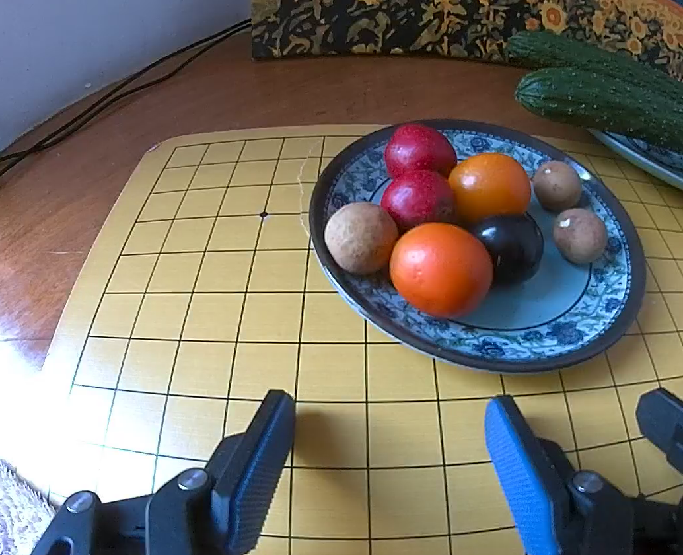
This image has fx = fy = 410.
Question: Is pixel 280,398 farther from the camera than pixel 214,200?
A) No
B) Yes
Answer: A) No

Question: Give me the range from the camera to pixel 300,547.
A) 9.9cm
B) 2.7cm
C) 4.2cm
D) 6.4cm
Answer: A) 9.9cm

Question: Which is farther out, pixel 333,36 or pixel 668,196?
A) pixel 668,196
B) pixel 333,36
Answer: B) pixel 333,36

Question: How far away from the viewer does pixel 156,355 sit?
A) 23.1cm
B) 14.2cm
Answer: B) 14.2cm

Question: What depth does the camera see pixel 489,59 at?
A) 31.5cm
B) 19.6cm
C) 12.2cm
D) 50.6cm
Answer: A) 31.5cm

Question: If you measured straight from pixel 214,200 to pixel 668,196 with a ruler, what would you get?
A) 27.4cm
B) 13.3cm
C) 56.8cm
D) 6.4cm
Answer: A) 27.4cm

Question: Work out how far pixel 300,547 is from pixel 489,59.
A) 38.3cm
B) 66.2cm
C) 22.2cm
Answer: A) 38.3cm

